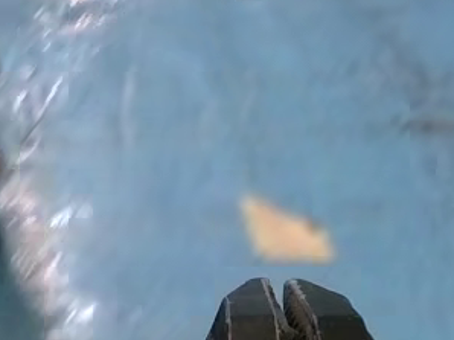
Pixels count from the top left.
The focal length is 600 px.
the small scrap long side (centimeters)	3.0
depth to the small scrap (centimeters)	18.4
